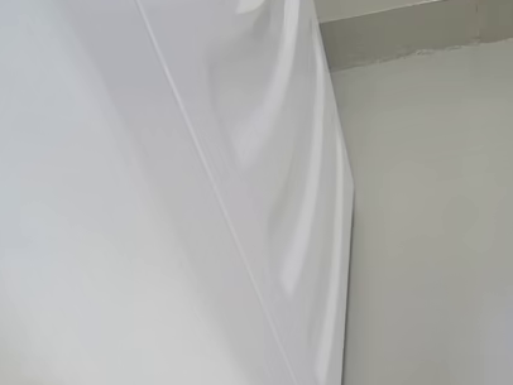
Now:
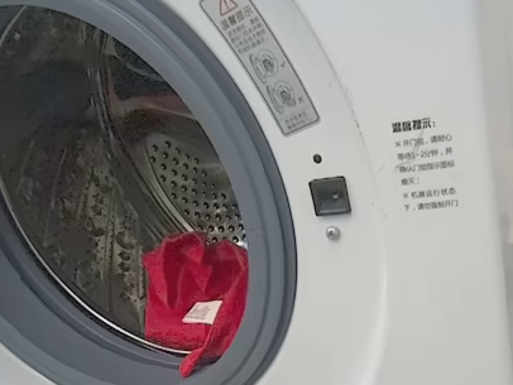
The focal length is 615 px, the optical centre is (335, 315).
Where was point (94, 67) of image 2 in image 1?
out of view
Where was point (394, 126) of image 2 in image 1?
out of view
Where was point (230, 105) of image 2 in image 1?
out of view
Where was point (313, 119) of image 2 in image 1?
out of view
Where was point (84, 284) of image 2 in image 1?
out of view
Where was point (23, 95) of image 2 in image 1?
out of view
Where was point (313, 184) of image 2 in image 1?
out of view
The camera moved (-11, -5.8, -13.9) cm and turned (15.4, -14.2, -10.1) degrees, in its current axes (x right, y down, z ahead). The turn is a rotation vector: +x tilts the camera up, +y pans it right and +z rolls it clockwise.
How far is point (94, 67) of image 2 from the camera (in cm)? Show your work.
In image 1: out of view, so can't triangulate
Depth by eye ≈ 64.8 cm
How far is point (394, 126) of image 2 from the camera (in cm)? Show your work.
In image 1: out of view, so can't triangulate
Depth by eye ≈ 28.9 cm
